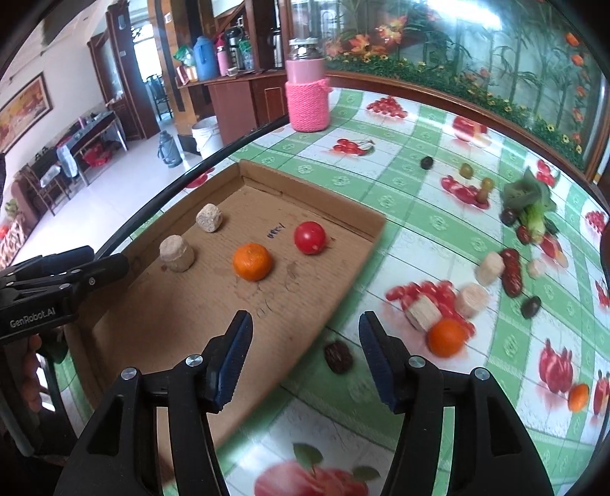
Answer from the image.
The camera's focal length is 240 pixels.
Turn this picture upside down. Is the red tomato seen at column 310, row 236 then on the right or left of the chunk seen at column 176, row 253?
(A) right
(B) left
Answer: (B) left
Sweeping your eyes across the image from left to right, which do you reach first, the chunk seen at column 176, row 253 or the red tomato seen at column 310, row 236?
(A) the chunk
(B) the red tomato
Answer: (A) the chunk
